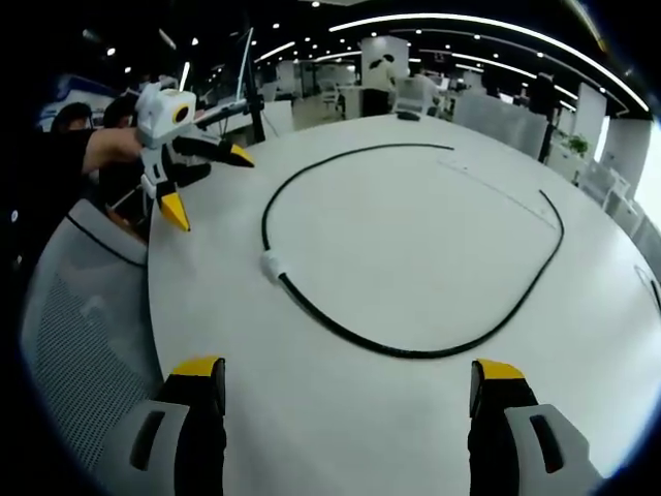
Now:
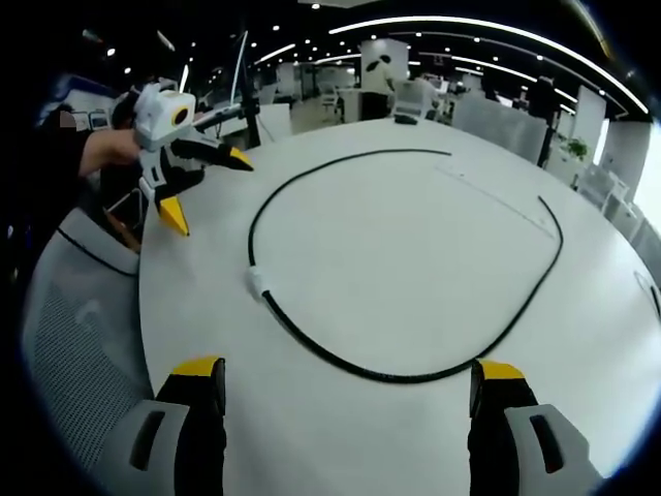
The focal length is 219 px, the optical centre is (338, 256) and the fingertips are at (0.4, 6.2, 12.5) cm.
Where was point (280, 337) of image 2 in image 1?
[291, 323]
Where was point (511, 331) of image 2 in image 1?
[511, 319]
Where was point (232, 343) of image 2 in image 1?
[240, 335]
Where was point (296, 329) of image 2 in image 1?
[314, 309]
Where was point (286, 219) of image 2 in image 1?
[295, 209]
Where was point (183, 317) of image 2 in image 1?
[189, 312]
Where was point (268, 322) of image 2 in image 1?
[284, 305]
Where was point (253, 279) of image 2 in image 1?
[269, 262]
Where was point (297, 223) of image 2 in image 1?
[307, 213]
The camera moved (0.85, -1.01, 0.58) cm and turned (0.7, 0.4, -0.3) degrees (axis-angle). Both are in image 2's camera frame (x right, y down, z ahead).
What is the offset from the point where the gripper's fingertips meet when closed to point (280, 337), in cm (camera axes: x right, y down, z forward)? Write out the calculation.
Match in image 1: (291, 323)
Lens distortion: too large to triangulate
Depth by eye: about 17.4 cm
Right of the camera: about -4.9 cm
Down from the camera: about 6.9 cm
Offset = (right, down, depth) - fingertips = (-4.9, 6.9, 17.4) - (0.4, 6.2, 12.5) = (-5.3, 0.7, 4.9) cm
Between the fingers? no
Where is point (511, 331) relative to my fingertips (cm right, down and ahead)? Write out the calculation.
Match in image 1: (511, 319)
Lens distortion: too large to triangulate
Depth by eye: about 15.6 cm
Right of the camera: about 17.0 cm
Down from the camera: about 7.3 cm
Offset = (right, down, depth) - fingertips = (17.0, 7.3, 15.6) - (0.4, 6.2, 12.5) = (16.6, 1.1, 3.1) cm
Between the fingers? no
